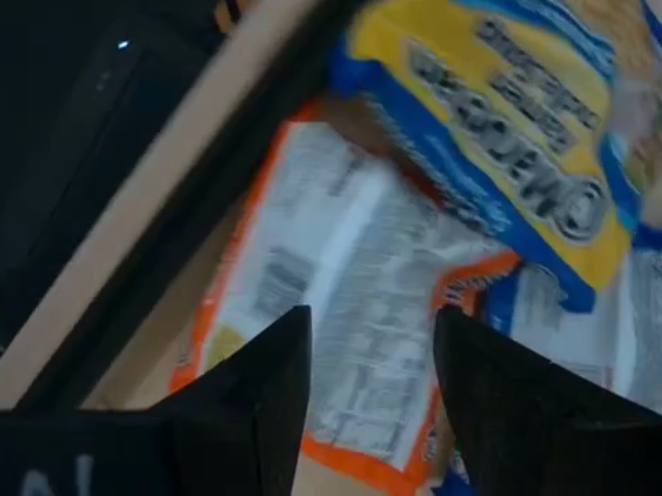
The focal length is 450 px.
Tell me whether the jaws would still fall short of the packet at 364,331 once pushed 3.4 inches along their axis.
No

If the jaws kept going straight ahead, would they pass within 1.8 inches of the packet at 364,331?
Yes

